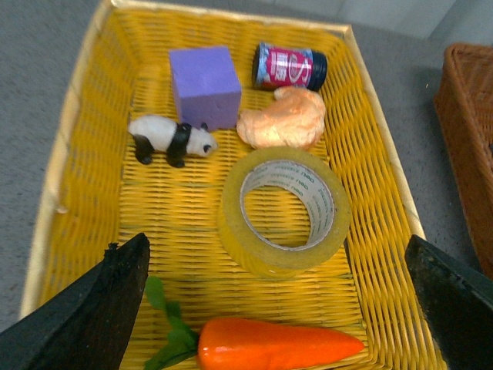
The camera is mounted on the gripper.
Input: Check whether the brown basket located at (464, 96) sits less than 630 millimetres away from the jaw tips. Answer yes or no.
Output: Yes.
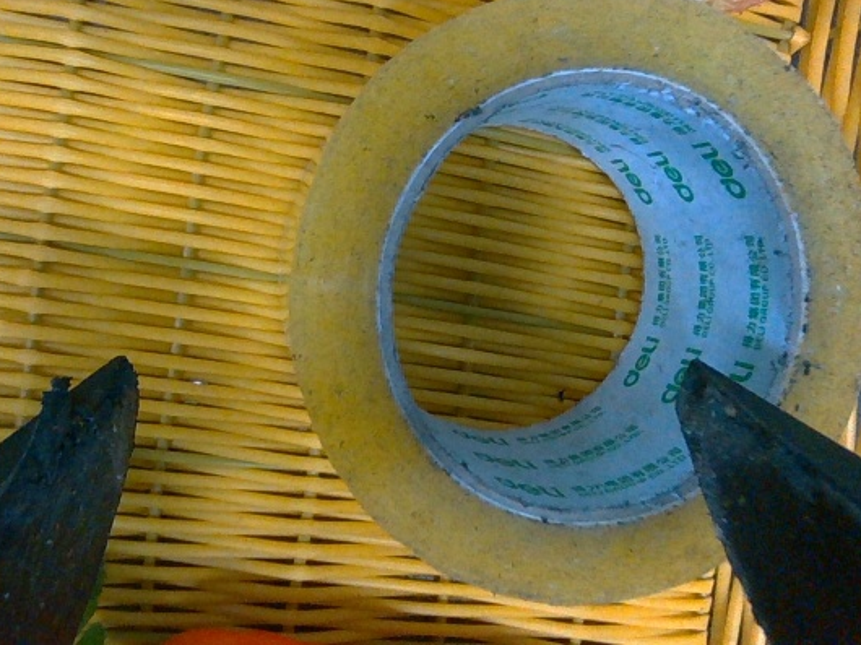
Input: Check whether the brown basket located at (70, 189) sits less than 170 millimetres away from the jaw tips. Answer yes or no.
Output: Yes.
